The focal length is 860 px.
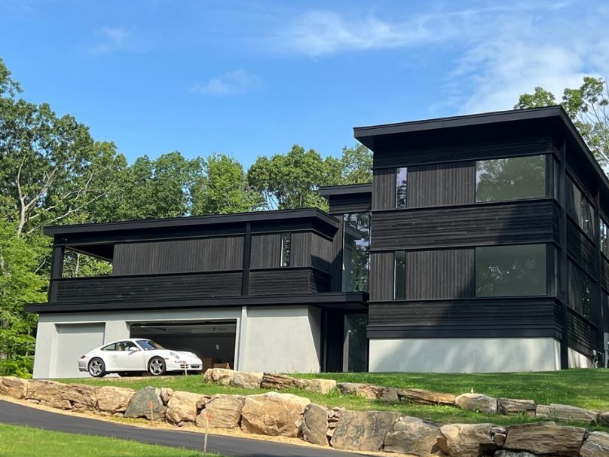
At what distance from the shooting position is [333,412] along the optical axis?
1759 cm

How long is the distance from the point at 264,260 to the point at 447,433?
53.6 ft

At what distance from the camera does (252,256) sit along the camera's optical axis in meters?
31.6

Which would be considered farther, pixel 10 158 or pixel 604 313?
pixel 10 158

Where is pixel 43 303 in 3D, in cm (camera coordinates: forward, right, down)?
(3370, -1013, 291)

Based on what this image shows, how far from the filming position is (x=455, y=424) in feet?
53.8

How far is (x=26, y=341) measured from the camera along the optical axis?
44895mm

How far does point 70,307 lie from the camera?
109 feet

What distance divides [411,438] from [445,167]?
1316cm

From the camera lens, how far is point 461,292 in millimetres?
26571

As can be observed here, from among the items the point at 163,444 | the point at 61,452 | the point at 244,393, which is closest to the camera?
the point at 61,452

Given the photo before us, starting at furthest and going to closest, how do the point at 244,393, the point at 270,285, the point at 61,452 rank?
the point at 270,285 → the point at 244,393 → the point at 61,452

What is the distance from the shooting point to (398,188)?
2843cm

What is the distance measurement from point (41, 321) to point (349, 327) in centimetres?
1241

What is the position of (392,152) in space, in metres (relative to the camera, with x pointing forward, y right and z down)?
(28.53, 2.91, -2.51)

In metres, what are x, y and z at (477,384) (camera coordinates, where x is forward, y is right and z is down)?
(20.61, 4.16, 3.76)

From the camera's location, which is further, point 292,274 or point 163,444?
point 292,274

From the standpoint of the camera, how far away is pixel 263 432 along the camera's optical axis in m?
18.1

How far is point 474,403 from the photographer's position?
59.8ft

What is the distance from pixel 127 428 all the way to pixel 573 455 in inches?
350

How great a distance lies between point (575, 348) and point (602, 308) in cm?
556

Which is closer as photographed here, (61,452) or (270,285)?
(61,452)

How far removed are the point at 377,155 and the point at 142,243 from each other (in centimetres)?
1036
